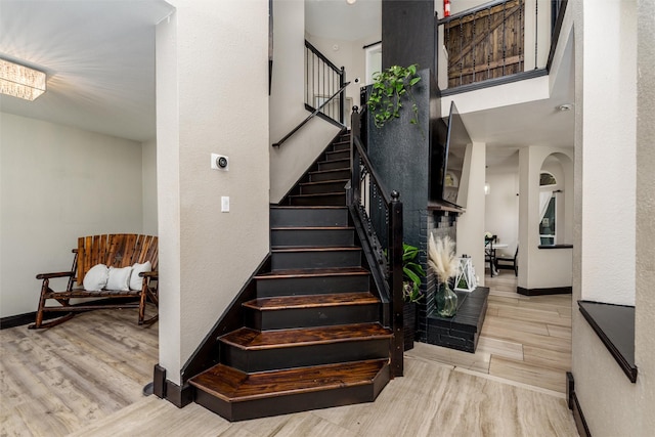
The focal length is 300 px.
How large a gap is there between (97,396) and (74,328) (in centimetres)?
176

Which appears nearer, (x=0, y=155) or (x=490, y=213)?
(x=0, y=155)

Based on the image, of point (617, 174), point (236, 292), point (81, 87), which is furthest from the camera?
point (81, 87)

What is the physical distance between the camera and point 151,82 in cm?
277

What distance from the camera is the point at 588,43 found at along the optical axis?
1566 millimetres

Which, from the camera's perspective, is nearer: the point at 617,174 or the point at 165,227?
the point at 617,174

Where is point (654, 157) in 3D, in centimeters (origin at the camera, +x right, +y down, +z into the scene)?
(96, -18, 89)

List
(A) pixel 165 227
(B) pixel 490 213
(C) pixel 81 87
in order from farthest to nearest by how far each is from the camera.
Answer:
(B) pixel 490 213 > (C) pixel 81 87 > (A) pixel 165 227

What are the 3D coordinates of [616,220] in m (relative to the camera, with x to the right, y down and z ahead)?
(1.43, 0.01, 1.50)

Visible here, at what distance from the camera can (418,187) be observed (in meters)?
3.04

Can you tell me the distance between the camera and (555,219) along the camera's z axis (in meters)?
5.74

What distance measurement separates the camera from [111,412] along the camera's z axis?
1855 millimetres

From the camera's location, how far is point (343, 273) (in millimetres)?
2584

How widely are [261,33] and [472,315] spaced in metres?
3.21

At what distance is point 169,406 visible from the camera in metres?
1.91

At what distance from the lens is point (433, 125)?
3.12m

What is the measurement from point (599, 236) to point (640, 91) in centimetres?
83

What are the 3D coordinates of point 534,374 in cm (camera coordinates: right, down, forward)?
(159, 119, 232)

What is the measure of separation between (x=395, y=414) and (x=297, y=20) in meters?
4.73

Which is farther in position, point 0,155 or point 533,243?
point 533,243

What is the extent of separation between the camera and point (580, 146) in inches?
64.6

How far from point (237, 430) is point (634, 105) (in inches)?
104

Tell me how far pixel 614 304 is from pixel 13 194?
17.8ft
